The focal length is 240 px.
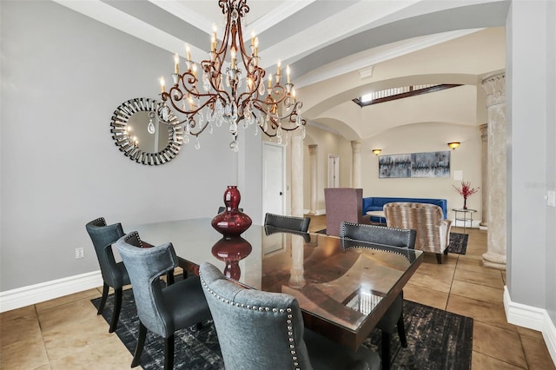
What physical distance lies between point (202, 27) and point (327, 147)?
6.37 m

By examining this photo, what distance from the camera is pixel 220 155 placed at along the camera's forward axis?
147 inches

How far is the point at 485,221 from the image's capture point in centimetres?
596

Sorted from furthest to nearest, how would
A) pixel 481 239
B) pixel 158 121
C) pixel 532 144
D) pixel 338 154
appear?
pixel 338 154 → pixel 481 239 → pixel 158 121 → pixel 532 144

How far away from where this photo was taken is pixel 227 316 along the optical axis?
0.71 metres

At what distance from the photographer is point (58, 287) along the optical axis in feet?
7.85

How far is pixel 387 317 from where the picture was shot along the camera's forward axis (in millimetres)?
1273

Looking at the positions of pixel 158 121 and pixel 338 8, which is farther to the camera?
pixel 158 121

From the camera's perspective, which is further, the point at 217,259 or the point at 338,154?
the point at 338,154

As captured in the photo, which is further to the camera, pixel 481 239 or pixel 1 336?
pixel 481 239

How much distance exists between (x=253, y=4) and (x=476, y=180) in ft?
22.7

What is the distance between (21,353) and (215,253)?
147 cm

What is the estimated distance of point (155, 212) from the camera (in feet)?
10.0

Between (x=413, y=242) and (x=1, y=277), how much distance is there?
11.0ft

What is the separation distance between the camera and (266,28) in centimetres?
288

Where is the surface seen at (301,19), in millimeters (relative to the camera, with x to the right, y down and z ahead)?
(262, -1818, 2680)

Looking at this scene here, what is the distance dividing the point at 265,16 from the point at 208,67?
1.46 meters

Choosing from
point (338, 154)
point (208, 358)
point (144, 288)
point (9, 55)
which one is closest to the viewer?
point (144, 288)

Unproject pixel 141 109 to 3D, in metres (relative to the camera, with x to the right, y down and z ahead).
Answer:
(-1.65, -0.92, 2.94)

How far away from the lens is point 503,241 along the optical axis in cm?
317

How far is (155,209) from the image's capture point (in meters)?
3.06

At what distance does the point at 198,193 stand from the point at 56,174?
153 cm

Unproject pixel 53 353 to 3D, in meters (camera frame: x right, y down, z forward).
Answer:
(-1.46, 1.10, 1.59)
